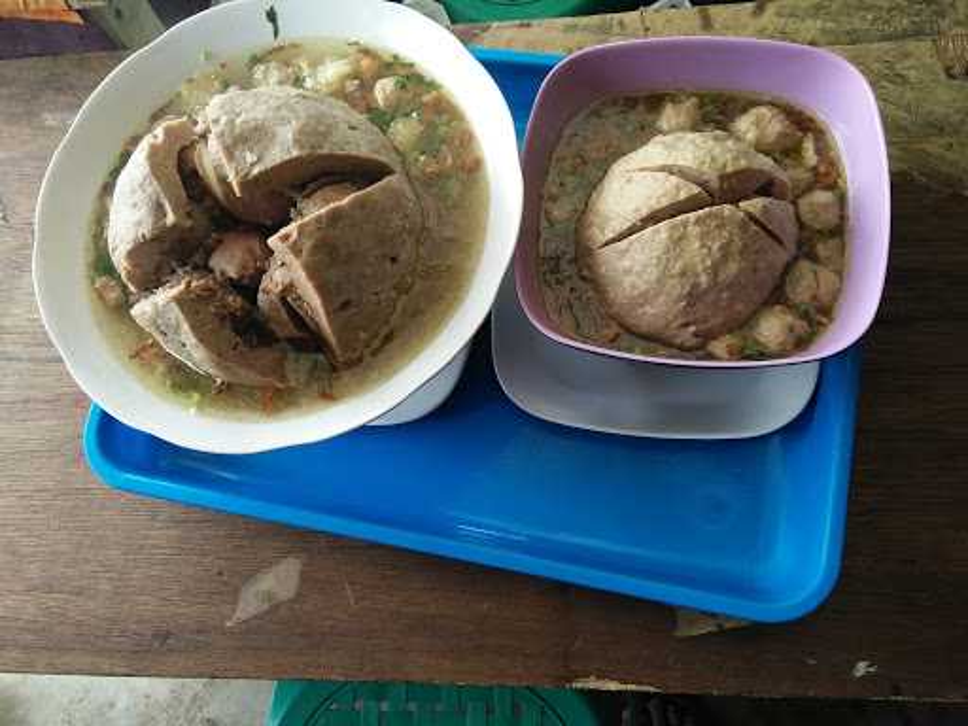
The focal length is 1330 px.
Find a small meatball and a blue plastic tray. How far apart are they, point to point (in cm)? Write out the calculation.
Small meatball: pixel (766, 129), depth ~ 61.0 cm
Blue plastic tray: pixel (551, 483), depth ~ 60.1 cm
Offset in the image plane ~ 19.0 cm
Depth offset = 61.0 - 60.1 = 0.9 cm
Straight-line distance = sqrt(offset in the image plane**2 + depth offset**2) = sqrt(19.0**2 + 0.9**2) = 19.0 cm
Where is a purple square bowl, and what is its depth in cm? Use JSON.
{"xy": [726, 72], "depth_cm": 61.9}
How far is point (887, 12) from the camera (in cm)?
68.3
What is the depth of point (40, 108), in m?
0.722
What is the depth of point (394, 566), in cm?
60.7
